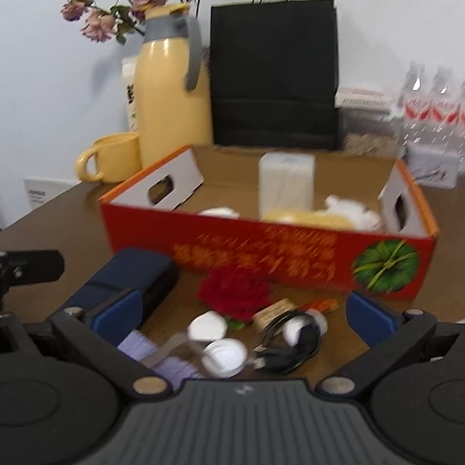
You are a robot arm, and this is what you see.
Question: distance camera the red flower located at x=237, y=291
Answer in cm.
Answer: 25.1 centimeters

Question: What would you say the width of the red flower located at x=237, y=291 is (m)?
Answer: 0.057 meters

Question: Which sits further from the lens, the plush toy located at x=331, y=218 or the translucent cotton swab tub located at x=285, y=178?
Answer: The translucent cotton swab tub

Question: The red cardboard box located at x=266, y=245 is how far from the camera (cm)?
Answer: 27.4 centimeters

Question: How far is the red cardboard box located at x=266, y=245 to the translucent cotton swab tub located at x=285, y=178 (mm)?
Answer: 124 millimeters

